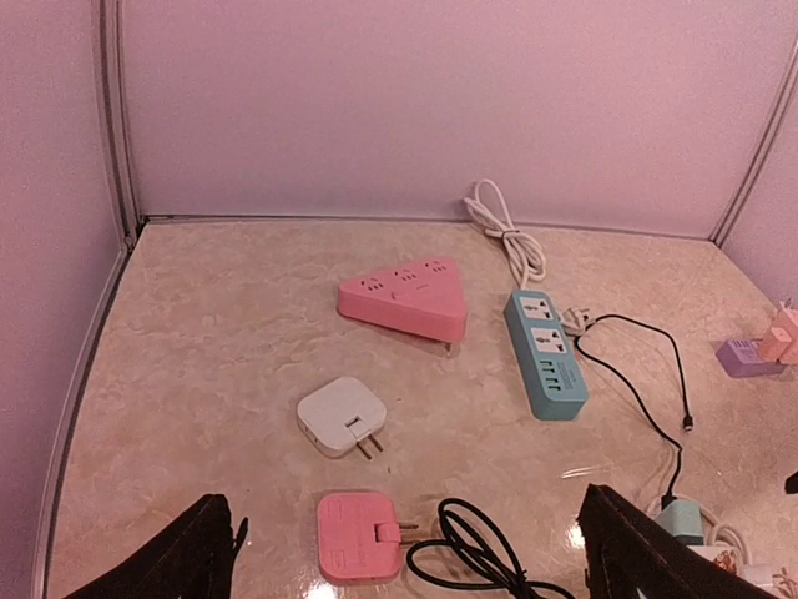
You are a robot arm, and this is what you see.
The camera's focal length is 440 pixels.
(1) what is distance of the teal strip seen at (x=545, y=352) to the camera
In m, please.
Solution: The teal strip seen at (x=545, y=352) sits about 0.422 metres away.
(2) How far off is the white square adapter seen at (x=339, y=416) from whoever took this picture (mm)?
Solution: Somewhere near 347 millimetres.
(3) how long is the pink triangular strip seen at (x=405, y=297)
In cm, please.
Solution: 12.8 centimetres or so.
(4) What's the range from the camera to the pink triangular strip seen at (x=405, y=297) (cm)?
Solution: Depth: 43.4 centimetres.
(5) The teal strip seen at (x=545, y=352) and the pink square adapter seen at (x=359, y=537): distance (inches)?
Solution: That's roughly 10.0 inches.
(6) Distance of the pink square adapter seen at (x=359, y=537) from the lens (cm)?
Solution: The depth is 27.2 centimetres.
